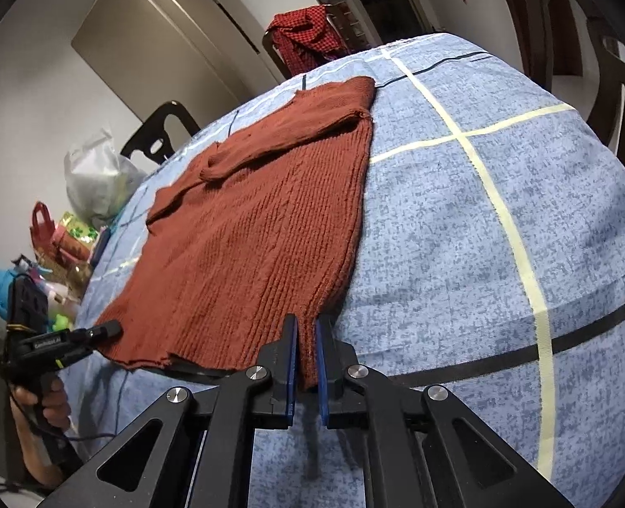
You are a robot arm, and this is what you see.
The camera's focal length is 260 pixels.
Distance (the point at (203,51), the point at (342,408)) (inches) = 50
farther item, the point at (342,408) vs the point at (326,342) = point at (326,342)
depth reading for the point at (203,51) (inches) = 31
